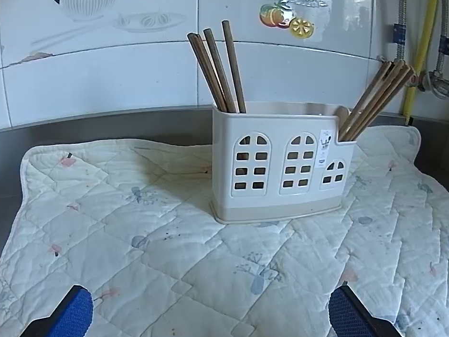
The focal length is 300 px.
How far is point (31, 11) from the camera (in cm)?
32.5
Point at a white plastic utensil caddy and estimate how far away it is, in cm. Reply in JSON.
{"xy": [280, 162], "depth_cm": 34.4}
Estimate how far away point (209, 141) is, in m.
0.475
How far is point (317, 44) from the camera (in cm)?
43.9
